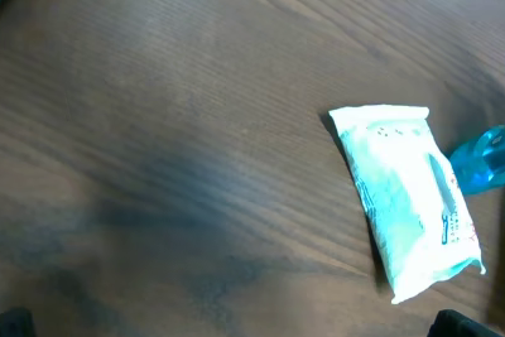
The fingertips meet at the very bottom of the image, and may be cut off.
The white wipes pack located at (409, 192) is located 7.0 inches from the end effector's fingertips.
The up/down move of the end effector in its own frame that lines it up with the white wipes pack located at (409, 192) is 1.3 inches down.
